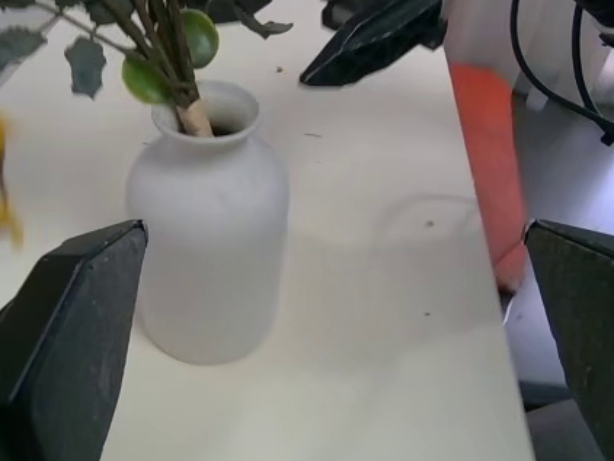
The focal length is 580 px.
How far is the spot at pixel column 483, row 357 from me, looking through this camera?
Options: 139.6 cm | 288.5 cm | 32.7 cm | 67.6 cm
32.7 cm
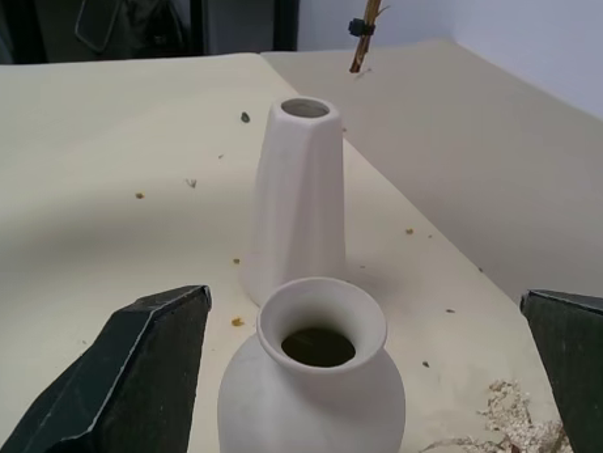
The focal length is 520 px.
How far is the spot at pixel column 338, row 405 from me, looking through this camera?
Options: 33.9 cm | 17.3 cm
17.3 cm
